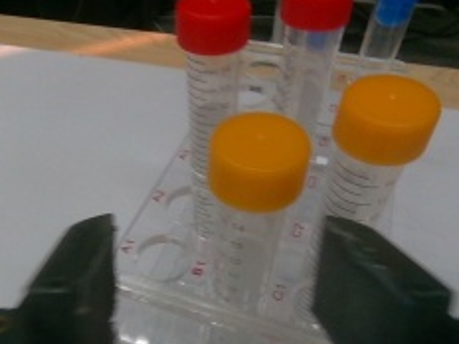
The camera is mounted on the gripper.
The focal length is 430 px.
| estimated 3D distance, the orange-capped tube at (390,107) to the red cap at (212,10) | 2.1 inches. |
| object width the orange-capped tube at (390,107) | 0.7 inches. |
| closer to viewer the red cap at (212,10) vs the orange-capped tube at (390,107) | The orange-capped tube. |
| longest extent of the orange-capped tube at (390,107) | 1.3 inches. |
